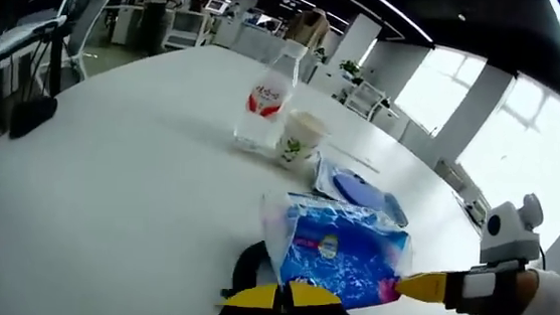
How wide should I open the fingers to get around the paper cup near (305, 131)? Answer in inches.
2.2 in.

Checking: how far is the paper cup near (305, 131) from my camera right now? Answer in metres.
0.286 m.

